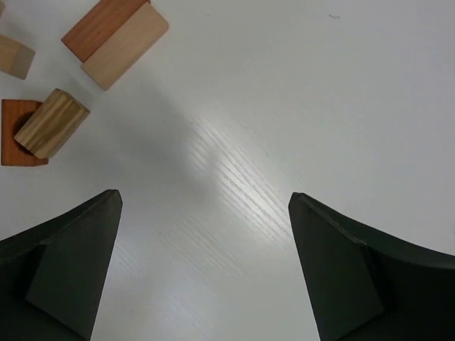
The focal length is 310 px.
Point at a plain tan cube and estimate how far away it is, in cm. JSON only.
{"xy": [0, 53], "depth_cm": 26.8}
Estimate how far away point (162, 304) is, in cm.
32.0
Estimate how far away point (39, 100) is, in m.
0.30
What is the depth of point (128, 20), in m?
0.29
